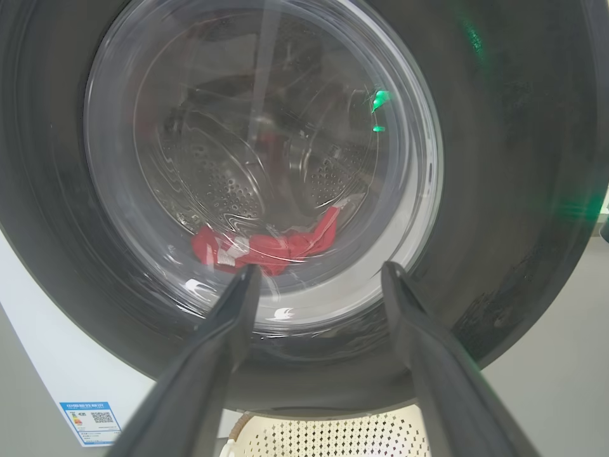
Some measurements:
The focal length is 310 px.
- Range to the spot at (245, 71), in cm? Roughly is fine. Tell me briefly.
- The camera is 28 cm from the spot at (245, 71).
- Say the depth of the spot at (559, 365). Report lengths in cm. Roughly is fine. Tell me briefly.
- 61 cm or so.
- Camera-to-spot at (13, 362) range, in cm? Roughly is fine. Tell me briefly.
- It's about 63 cm away.
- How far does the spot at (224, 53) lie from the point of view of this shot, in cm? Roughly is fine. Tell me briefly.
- Close to 27 cm.
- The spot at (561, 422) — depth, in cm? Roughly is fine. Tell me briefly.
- That's 51 cm.
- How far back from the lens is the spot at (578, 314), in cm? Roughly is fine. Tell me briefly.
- Somewhere near 75 cm.
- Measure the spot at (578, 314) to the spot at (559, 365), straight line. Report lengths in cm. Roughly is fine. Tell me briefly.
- Roughly 23 cm in a straight line.
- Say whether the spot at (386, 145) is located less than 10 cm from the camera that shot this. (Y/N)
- N.
